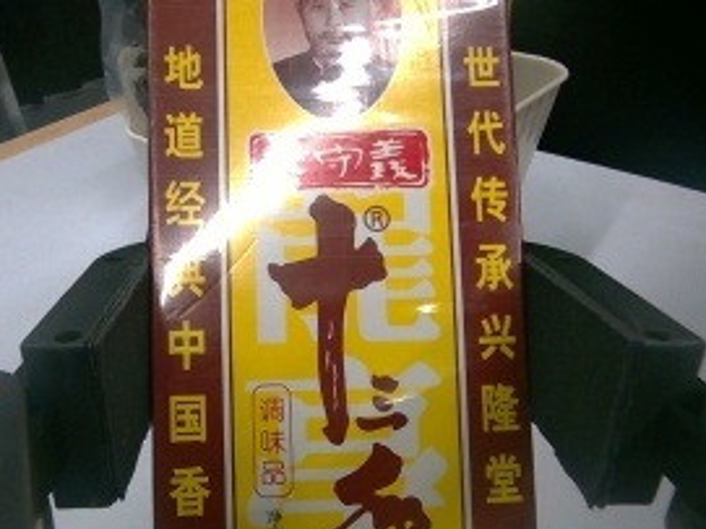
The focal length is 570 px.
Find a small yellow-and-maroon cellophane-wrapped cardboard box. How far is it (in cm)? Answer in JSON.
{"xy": [345, 470], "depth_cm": 8.0}
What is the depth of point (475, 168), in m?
0.08
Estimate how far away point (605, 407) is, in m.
0.07
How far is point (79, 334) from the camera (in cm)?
6.5
